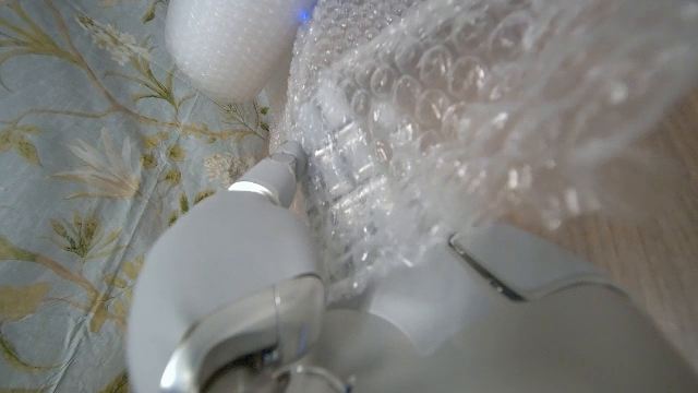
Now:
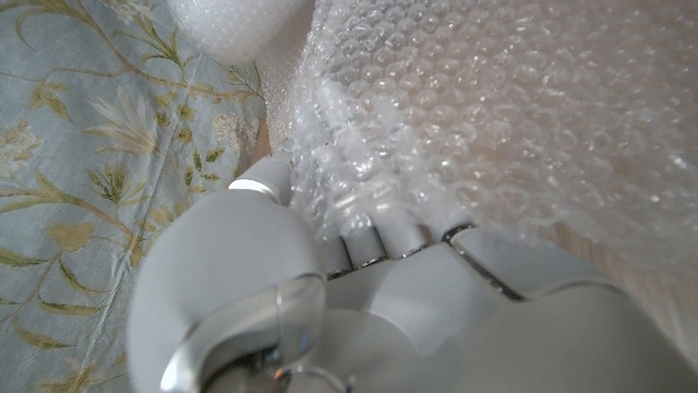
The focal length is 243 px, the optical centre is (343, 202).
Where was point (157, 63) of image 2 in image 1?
[150, 103]
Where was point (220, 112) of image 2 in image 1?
[214, 153]
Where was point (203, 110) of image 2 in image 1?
[195, 151]
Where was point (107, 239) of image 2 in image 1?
[65, 301]
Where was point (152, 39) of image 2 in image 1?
[147, 80]
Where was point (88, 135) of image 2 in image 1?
[60, 181]
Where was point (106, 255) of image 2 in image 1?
[60, 321]
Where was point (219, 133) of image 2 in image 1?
[211, 174]
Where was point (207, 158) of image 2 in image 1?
[196, 201]
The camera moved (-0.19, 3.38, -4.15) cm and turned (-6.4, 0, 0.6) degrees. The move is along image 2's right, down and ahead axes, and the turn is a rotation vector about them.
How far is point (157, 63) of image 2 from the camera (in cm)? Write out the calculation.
Match in image 1: (150, 103)
Lens distortion: small, but non-square pixels can throw off triangulation
Depth: about 48.9 cm
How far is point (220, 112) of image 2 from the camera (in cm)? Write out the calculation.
Match in image 1: (214, 153)
Lens distortion: small, but non-square pixels can throw off triangulation
Depth: about 56.4 cm
